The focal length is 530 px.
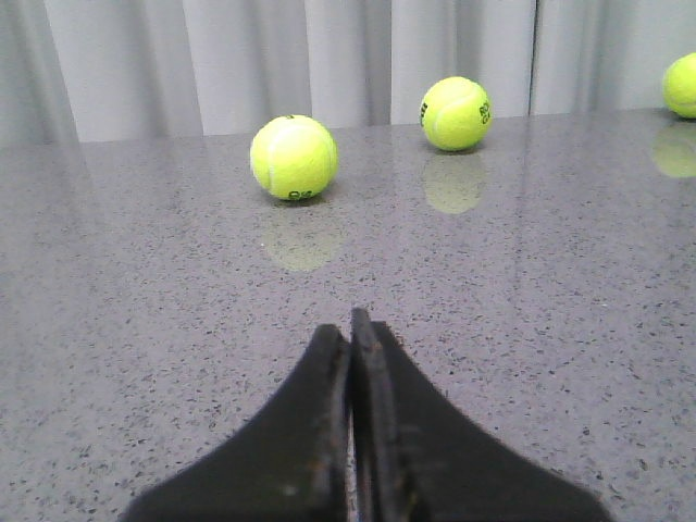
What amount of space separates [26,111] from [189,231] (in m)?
0.425

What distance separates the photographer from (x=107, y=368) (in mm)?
259

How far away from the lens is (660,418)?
0.668 feet

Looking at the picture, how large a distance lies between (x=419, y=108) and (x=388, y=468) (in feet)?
2.020

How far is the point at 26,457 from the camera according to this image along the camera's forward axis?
211 millimetres

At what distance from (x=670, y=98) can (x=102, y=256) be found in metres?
0.572

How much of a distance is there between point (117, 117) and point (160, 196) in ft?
0.810

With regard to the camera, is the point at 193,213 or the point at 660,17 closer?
the point at 193,213

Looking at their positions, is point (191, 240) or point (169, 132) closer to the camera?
point (191, 240)

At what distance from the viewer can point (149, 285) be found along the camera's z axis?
33.3cm

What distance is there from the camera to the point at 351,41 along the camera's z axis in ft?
2.053

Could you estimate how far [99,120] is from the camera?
26.93 inches

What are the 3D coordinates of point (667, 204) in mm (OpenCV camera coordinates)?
(223, -22, 377)

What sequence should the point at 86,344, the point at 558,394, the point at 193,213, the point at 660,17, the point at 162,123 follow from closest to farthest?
1. the point at 558,394
2. the point at 86,344
3. the point at 193,213
4. the point at 660,17
5. the point at 162,123

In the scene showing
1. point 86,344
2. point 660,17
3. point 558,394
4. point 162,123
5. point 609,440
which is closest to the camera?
point 609,440

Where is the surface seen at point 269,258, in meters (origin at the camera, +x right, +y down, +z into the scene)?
(-0.053, 0.014, 0.356)

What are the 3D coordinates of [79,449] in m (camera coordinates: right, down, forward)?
(-0.106, 0.084, 0.213)

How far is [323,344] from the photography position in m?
0.110

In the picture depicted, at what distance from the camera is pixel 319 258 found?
35.1 cm

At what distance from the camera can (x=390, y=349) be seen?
103mm

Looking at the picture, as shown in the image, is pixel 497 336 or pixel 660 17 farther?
pixel 660 17

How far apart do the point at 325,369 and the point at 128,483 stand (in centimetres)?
14.0

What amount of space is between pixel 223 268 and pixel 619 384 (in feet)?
0.767
